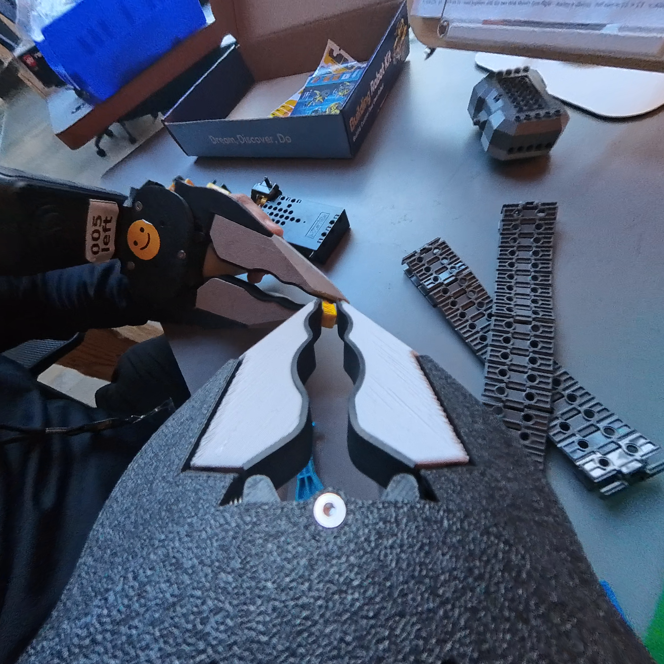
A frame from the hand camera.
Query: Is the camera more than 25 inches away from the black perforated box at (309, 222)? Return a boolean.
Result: False
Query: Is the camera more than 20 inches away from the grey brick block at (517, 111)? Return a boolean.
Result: False
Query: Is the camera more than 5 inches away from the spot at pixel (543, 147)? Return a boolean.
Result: True
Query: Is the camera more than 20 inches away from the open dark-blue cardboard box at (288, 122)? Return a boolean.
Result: False
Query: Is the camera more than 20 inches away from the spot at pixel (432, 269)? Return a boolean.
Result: False
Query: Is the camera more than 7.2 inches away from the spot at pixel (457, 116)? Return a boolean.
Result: True
